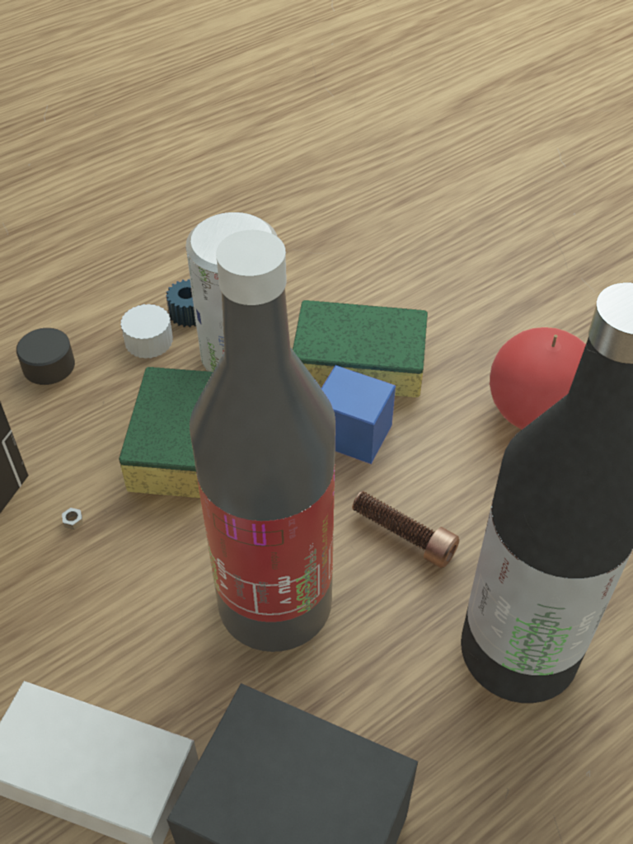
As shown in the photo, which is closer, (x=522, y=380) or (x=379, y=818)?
(x=379, y=818)

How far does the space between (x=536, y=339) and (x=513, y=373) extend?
0.03 meters

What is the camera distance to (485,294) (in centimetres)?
84.8

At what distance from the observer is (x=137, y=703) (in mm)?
616

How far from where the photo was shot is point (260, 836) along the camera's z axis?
0.48 meters

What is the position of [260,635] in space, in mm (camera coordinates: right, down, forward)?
(-35, 133, 621)

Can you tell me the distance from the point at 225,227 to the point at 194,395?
0.12 m

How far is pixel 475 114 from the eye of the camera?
1.02m

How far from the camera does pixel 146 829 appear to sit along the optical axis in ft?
1.76

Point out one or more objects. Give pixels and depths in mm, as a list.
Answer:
- cylinder [45, 356]: 769 mm
- gear [181, 303]: 808 mm

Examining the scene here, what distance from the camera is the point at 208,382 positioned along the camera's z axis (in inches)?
19.62

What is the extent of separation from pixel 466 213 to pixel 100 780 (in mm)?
593

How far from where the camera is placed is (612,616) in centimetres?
65.3

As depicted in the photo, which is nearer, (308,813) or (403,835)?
(308,813)

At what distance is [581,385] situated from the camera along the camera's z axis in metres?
0.43

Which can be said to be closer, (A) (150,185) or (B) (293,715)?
(B) (293,715)

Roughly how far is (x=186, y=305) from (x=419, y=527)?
0.903 feet

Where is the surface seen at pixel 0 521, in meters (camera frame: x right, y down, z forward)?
(-0.223, 0.070, 0.702)
